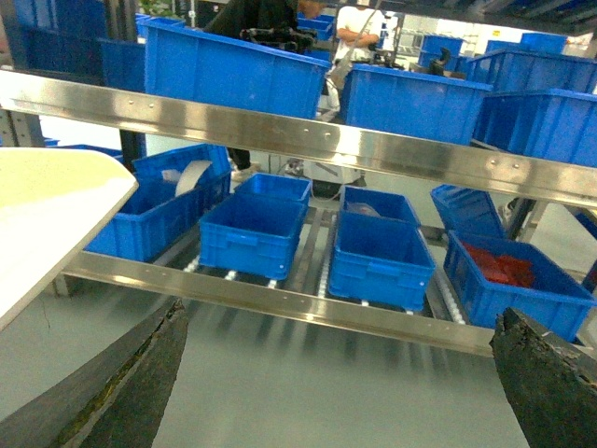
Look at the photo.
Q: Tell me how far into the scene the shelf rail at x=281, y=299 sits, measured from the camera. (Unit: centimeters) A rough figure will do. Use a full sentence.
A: The shelf rail at x=281, y=299 sits 118 centimeters from the camera.
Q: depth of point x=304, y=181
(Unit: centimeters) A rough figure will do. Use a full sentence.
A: From the viewpoint of this photo, point x=304, y=181 is 205 centimeters away.
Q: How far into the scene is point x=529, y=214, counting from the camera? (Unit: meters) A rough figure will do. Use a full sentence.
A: In this image, the depth of point x=529, y=214 is roughly 1.80 meters.
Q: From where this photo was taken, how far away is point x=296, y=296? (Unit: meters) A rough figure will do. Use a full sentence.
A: The camera sees point x=296, y=296 at a depth of 1.17 meters.
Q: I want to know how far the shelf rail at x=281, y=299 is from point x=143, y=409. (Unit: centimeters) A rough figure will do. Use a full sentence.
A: The actual distance between the shelf rail at x=281, y=299 and point x=143, y=409 is close to 111 centimeters.
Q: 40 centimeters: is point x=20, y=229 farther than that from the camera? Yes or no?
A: no
